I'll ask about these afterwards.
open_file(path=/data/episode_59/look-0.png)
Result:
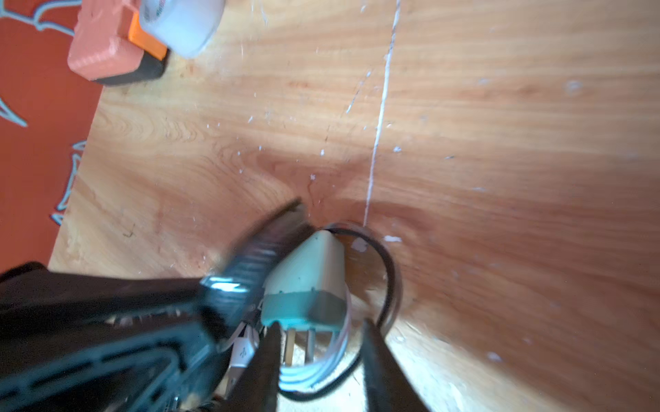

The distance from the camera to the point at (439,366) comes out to 4.7 inches.
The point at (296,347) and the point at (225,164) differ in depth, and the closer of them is the point at (296,347).
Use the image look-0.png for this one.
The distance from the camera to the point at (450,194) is 5.1 inches.
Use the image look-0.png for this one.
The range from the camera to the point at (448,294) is 4.8 inches.
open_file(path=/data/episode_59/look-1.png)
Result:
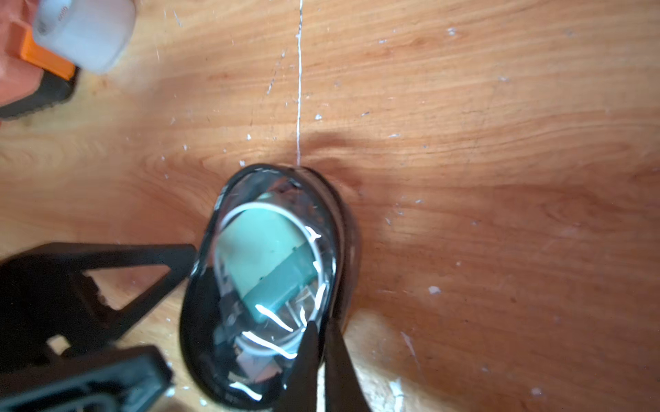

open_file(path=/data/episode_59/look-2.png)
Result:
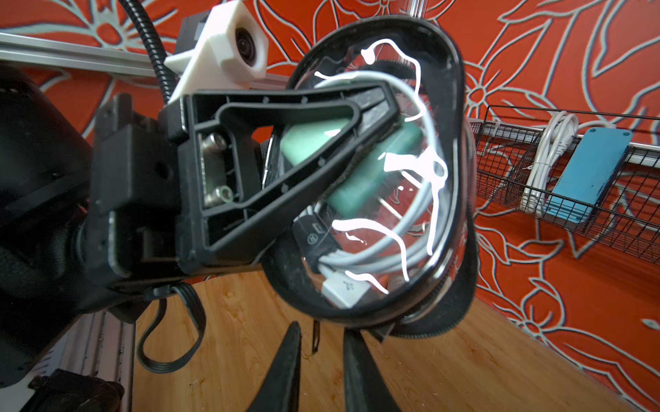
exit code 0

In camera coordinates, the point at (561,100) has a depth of 17.8 inches.
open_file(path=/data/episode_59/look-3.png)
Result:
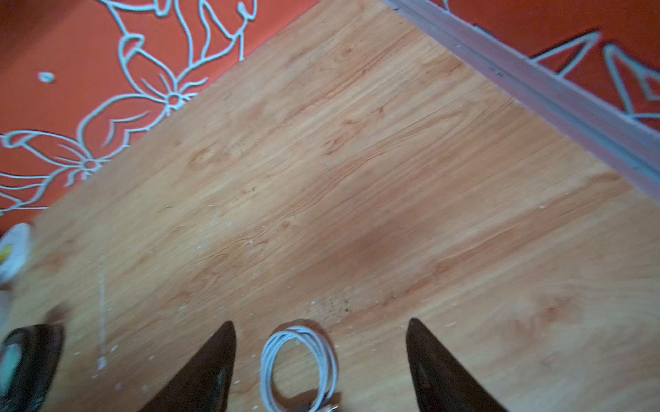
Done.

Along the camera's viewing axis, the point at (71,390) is 11.2 inches out.
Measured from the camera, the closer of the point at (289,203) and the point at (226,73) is the point at (289,203).
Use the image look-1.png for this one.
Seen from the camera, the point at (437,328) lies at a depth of 4.2 inches.
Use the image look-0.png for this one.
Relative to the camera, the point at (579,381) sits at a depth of 3.8 inches.
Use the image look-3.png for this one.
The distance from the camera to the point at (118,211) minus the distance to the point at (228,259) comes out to 4.7 inches.
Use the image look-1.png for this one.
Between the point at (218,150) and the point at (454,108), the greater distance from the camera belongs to the point at (218,150).
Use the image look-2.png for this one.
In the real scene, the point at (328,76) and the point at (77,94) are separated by 18.4 inches, point to point.
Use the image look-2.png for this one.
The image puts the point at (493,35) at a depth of 20.8 inches.
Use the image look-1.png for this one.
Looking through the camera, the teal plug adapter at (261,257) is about 4.7 inches away.
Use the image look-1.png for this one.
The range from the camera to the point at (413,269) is 4.5 inches.
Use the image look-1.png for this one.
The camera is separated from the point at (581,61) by 4.0 inches.
